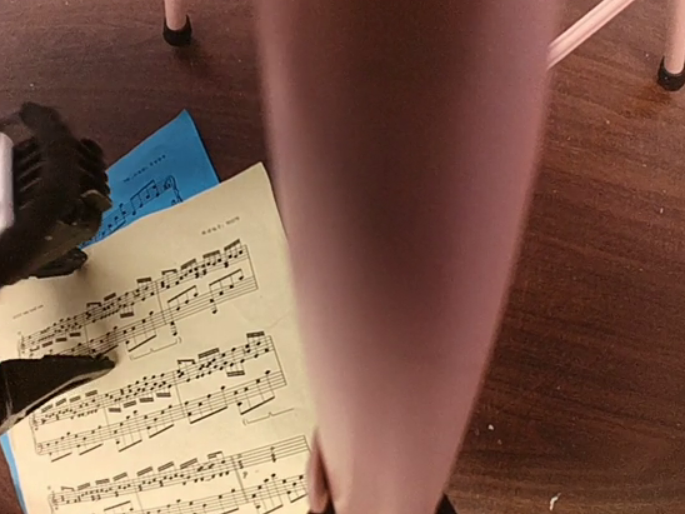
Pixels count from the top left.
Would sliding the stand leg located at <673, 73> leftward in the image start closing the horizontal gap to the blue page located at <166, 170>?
Yes
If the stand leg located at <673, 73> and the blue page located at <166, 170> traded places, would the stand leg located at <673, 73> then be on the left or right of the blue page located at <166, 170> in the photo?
Left
